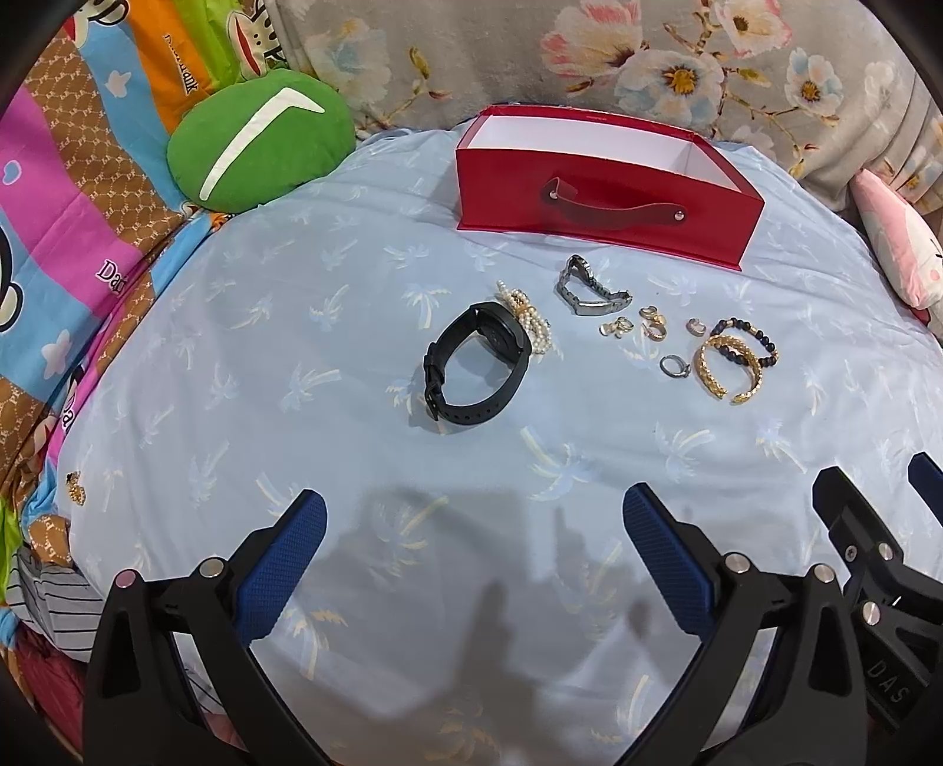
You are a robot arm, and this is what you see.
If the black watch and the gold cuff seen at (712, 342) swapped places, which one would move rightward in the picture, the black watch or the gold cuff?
the black watch

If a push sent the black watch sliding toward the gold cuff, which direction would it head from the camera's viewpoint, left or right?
right

